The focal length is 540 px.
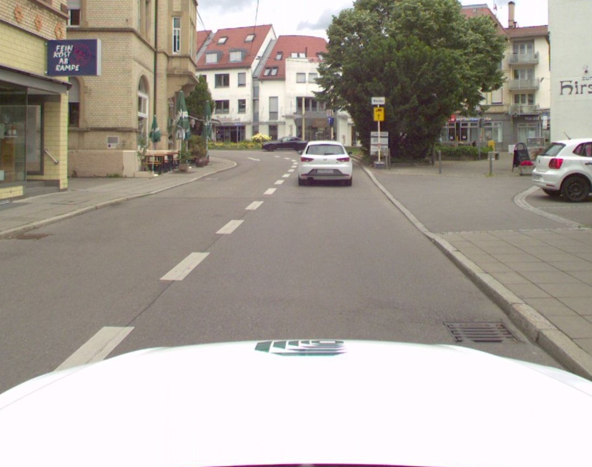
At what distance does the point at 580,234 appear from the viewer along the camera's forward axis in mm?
8241

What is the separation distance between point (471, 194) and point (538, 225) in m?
5.27

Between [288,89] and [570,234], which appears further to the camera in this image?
[288,89]

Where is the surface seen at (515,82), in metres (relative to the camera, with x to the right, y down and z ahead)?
(21.83, -14.86, 52.55)

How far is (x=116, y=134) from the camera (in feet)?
66.7

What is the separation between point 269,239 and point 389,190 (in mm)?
7856

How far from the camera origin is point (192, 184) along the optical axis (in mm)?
18435

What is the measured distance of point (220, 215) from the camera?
10.9 metres

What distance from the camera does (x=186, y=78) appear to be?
25.6 m

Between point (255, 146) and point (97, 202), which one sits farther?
point (255, 146)

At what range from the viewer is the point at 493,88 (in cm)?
4470

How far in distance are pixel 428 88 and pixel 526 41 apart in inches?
1430

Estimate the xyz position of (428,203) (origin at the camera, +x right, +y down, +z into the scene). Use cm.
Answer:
(309, -74, 1283)

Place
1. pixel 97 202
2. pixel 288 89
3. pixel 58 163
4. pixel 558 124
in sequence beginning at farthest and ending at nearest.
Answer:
pixel 288 89
pixel 558 124
pixel 58 163
pixel 97 202

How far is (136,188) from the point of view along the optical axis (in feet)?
53.5

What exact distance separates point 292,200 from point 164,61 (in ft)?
47.3

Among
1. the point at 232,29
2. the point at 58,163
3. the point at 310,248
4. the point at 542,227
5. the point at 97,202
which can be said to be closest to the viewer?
the point at 310,248

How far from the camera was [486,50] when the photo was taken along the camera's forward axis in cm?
3991

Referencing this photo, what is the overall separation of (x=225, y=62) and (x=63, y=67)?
5504 cm

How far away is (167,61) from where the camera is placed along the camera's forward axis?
25278 millimetres

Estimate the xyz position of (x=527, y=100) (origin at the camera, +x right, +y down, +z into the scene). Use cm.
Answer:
(2360, -1341, 5411)

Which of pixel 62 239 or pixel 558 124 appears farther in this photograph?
pixel 558 124

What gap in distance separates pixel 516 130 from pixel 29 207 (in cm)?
5204
